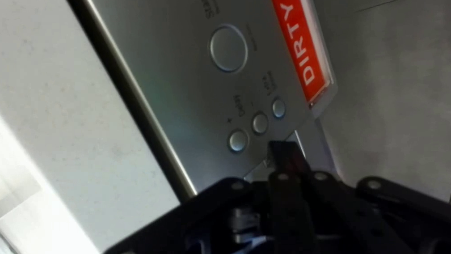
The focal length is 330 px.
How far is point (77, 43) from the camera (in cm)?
11.5
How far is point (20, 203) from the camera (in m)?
0.465
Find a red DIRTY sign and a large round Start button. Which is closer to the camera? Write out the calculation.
Red DIRTY sign: pixel (299, 38), depth: about 21.0 cm
Large round Start button: pixel (228, 48), depth: about 15.5 cm
Comparison: 15.5 < 21.0
Closer to the camera: large round Start button
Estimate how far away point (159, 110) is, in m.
0.136
